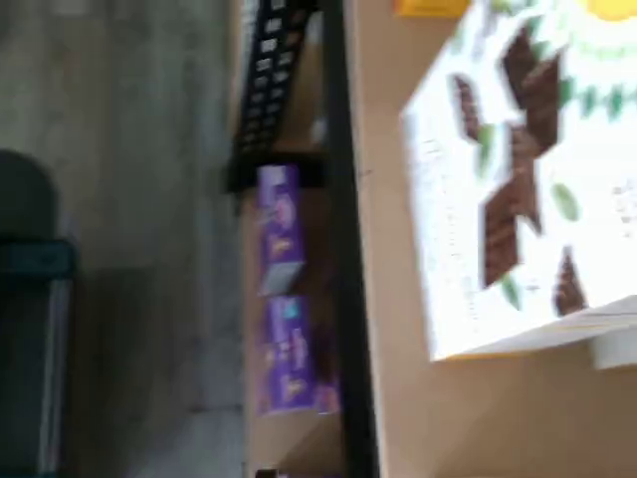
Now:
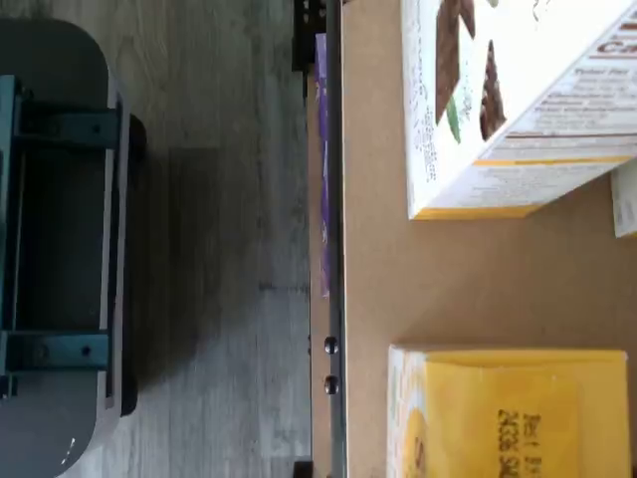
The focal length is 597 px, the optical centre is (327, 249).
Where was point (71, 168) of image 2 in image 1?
[14, 296]
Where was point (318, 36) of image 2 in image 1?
[264, 168]
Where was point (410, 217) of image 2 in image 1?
[435, 359]
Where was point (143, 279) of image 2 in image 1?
[64, 406]
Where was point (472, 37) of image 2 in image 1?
[538, 235]
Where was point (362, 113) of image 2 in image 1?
[385, 266]
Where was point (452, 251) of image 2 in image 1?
[471, 389]
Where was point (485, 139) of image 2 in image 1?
[561, 315]
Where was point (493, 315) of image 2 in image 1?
[511, 446]
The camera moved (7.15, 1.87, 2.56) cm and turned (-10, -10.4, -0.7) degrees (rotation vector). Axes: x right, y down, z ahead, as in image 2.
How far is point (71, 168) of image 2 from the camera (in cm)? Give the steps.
Same point in image 1: (14, 296)
Lens distortion: small
Without the rotation = (14, 296) rotated by (10, 10.4, 0.7) degrees = (141, 189)
Shift in x = 141 − 71 = 70 px
Pixels from centre = 141 − 327 = -186 px
Depth = (focal length × move right − pixels from centre × move ahead) / shift = (597 × 7.15 − (-186) × 2.56) / 70 = (4268.55 − (-476.16)) / 70 = 4744.71 / 70 = 67.8 cm
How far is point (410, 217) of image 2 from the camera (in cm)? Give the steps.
Same point in image 1: (435, 359)
Lens distortion: small
Without the rotation = (435, 359) rotated by (10, 10.4, 0.7) degrees = (549, 258)
Shift in x = 549 − 410 = 139 px
Pixels from centre = 549 − 327 = 222 px
Depth = (focal length × move right − pixels from centre × move ahead) / shift = (597 × 7.15 − 222 × 2.56) / 139 = (4268.55 − 568.32) / 139 = 3700.23 / 139 = 26.6 cm
